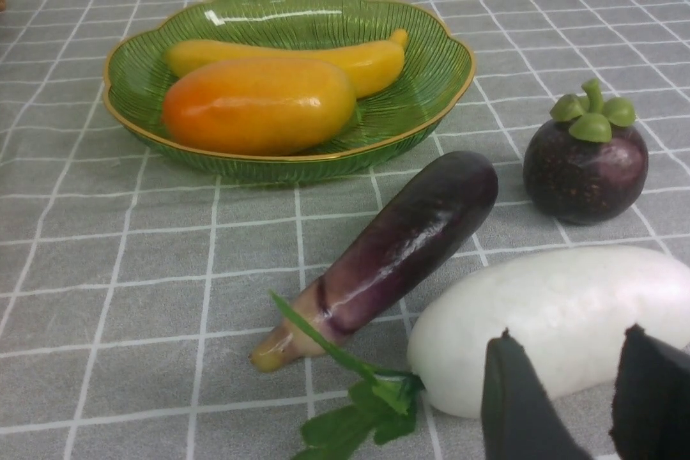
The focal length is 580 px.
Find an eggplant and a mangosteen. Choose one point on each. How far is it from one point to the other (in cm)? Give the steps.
Eggplant: at (408, 246), depth ≈ 27.2 cm
Mangosteen: at (585, 163), depth ≈ 29.6 cm
Difference in the image plane ≈ 10.2 cm
Depth difference = 29.6 − 27.2 = 2.4 cm
Total distance = √(difference in the image plane² + depth difference²) = √(10.2² + 2.4²) = 10.5 cm
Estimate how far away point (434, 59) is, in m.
0.426
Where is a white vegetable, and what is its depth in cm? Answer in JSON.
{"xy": [561, 307], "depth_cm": 21.4}
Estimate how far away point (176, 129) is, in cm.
34.5
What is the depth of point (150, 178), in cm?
36.8
